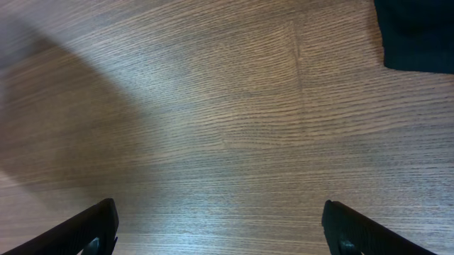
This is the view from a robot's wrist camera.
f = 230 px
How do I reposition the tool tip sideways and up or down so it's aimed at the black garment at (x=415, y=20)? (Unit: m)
right by 0.132 metres and up by 0.073 metres
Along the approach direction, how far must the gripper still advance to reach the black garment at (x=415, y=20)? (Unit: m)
0.104 metres
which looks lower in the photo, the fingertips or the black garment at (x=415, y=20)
the fingertips
